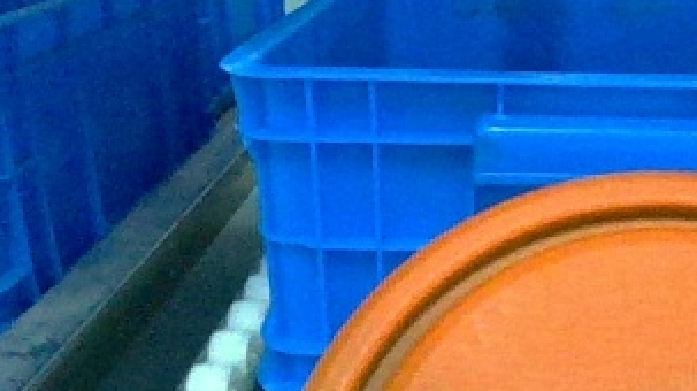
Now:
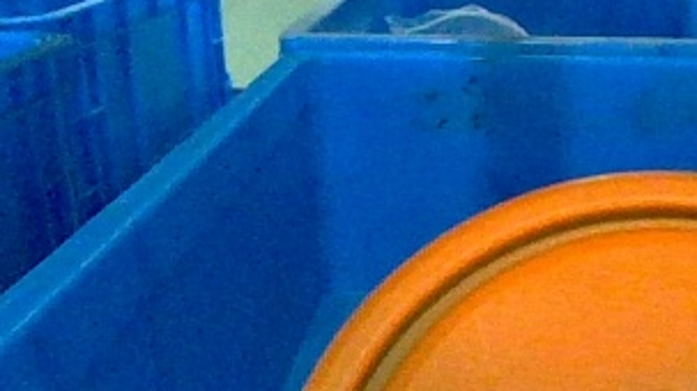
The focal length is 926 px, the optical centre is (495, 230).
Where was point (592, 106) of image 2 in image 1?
[581, 0]
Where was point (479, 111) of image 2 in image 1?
[500, 3]
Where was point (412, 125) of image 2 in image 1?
[452, 13]
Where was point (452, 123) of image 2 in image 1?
[480, 12]
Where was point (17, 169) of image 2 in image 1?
[172, 41]
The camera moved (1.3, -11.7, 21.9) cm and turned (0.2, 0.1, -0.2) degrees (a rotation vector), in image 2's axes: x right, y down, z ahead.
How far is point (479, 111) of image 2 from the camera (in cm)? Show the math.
Match in image 1: (500, 3)
Lens distortion: small
With the camera's turn undone = (500, 3) rotated by (-0.2, -0.1, 0.2) degrees = (499, 6)
Parallax in y = 6 − 111 = -105 px
Pixels from centre = 6 − 230 = -224 px
Depth = (focal length × move down − pixels from centre × move ahead) ÷ parallax = (926 × (-11.7) − (-224) × 21.9) ÷ (-105) = (-10834.2 − (-4905.6)) ÷ (-105) = -5928.6 ÷ (-105) = 56.5 cm
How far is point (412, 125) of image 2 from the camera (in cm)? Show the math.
Match in image 1: (452, 13)
Lens distortion: small
With the camera's turn undone = (452, 13) rotated by (-0.2, -0.1, 0.2) degrees = (451, 16)
Parallax in y = 16 − 125 = -109 px
Pixels from centre = 16 − 230 = -214 px
Depth = (focal length × move down − pixels from centre × move ahead) ÷ parallax = (926 × (-11.7) − (-214) × 21.9) ÷ (-109) = (-10834.2 − (-4686.6)) ÷ (-109) = -6147.6 ÷ (-109) = 56.4 cm
